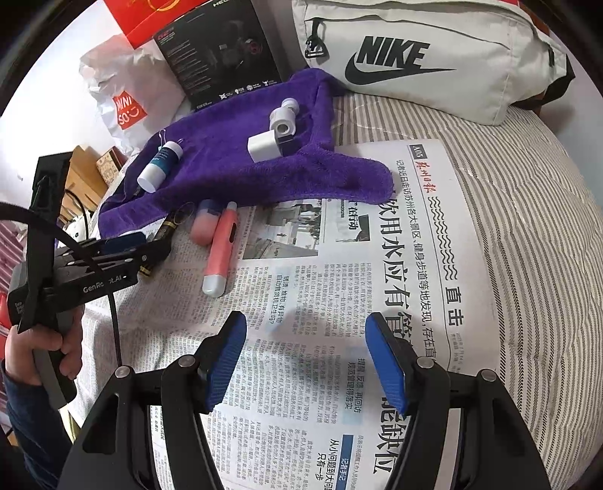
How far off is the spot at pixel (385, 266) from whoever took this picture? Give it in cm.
14.1 cm.
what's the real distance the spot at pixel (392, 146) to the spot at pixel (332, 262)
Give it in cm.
12.9 cm.
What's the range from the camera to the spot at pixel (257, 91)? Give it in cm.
27.5 cm.
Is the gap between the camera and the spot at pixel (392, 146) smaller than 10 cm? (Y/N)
N.
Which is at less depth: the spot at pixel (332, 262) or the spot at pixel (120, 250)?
The spot at pixel (332, 262).
